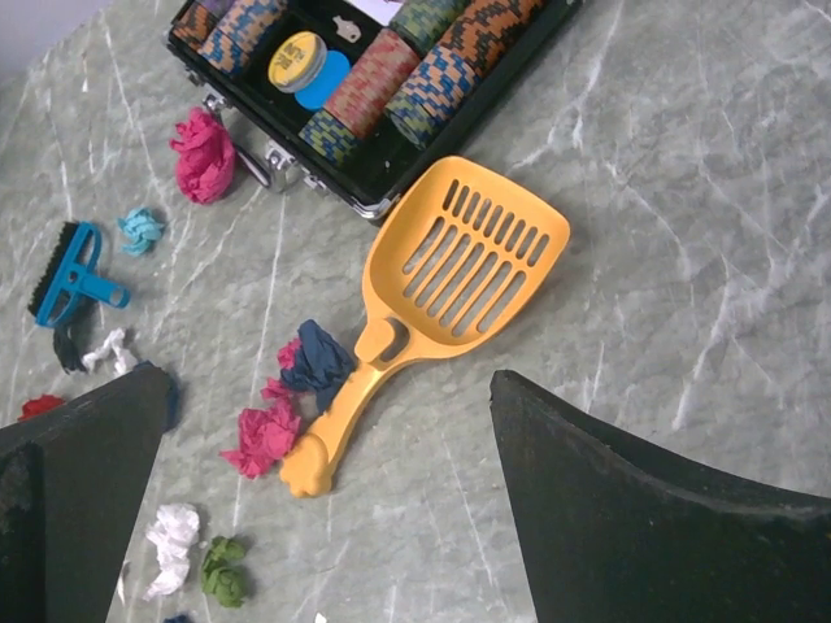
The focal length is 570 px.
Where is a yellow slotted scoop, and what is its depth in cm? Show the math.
Location: (471, 239)
Endpoints: (283, 463), (518, 186)
Span in pixels = sqrt((518 - 283)^2 + (463 - 186)^2) = 363 px
Real span ≈ 23.2 cm
Distance from the camera = focal length * real span / span in pixels = 570 * 23.2 / 363 = 36.4 cm
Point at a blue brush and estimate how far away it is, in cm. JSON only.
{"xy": [70, 279], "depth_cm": 52.5}
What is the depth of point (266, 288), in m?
0.435
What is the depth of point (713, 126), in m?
0.319
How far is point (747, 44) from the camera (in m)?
0.320
